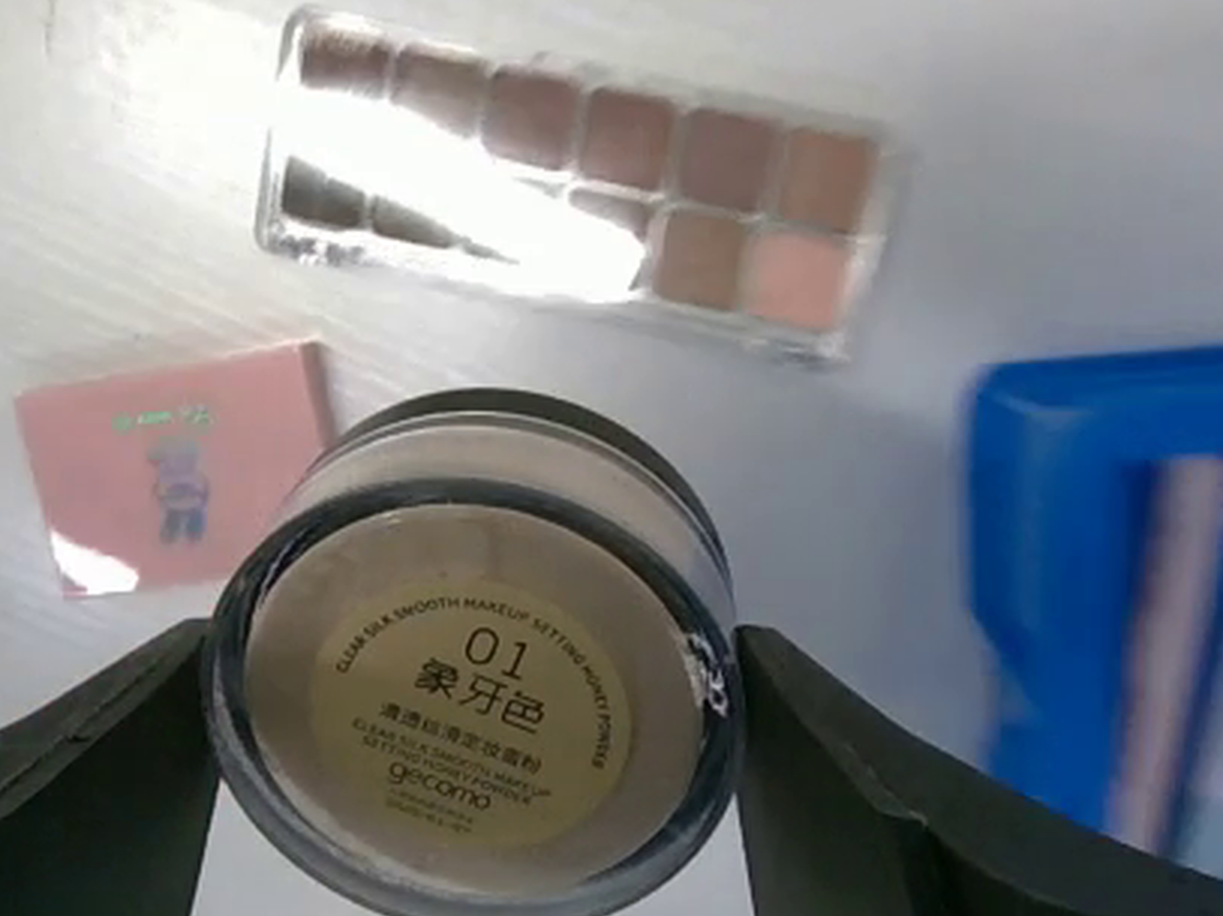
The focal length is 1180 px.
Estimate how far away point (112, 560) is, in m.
0.292
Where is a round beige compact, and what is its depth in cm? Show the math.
Pixel: (473, 671)
Edges: (209, 679), (731, 647)
Apparent size = √((731 − 209)² + (679 − 647)²) = 523 px
Actual size ≈ 5.9 cm
Distance from the camera = focal length × actual size / apparent size = 1180 × 5.9 / 523 = 13.3 cm
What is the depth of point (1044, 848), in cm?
7.9
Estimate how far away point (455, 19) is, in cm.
25.3
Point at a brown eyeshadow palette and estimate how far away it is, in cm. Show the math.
Pixel: (533, 178)
Edges: (274, 127), (882, 241)
Apparent size = √((882 − 274)² + (241 − 127)²) = 619 px
Actual size ≈ 13.5 cm
Distance from the camera = focal length × actual size / apparent size = 1180 × 13.5 / 619 = 25.7 cm
